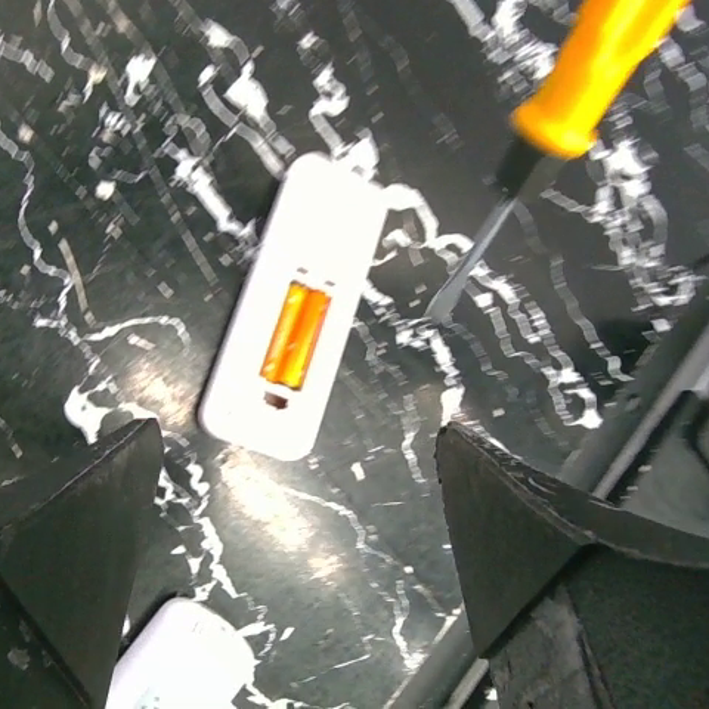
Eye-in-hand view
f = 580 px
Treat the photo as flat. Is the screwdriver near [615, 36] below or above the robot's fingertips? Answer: above
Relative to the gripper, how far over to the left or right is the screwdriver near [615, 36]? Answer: right by 6.6 centimetres
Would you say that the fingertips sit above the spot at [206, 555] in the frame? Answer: yes
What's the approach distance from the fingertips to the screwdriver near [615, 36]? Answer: approx. 4.6 centimetres
